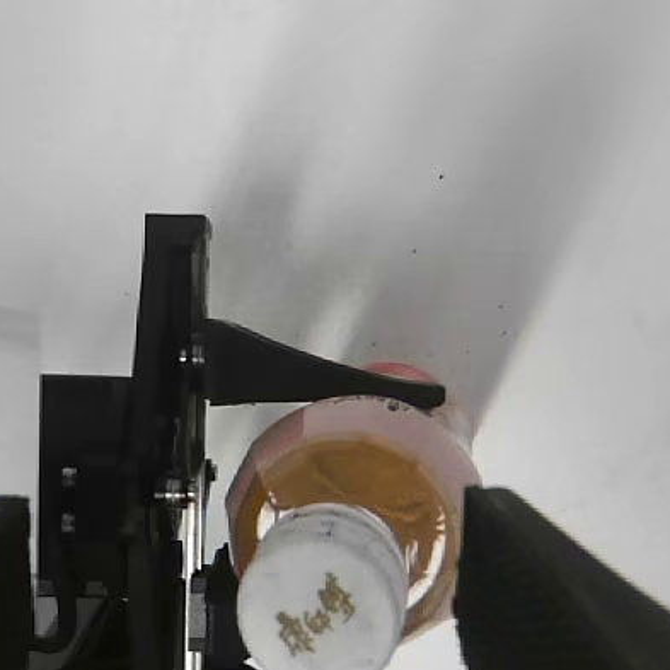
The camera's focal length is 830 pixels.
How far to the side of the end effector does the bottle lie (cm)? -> Approximately 1.9cm right.
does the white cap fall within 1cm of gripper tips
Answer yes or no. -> No.
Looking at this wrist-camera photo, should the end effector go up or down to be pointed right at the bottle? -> Down, toward the bottle.
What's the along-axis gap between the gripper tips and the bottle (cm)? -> About 1.0cm along the axis.
